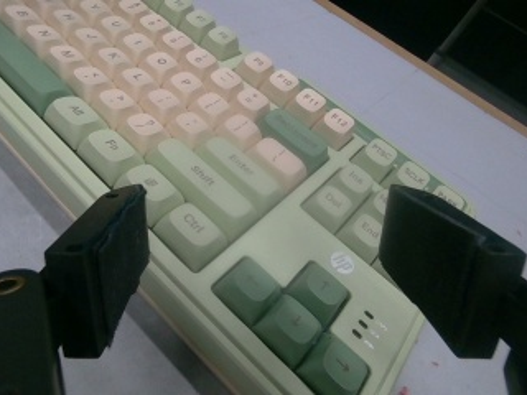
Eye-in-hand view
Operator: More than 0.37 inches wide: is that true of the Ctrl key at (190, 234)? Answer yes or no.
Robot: Yes.
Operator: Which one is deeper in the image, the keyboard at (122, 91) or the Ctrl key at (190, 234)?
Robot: The keyboard.
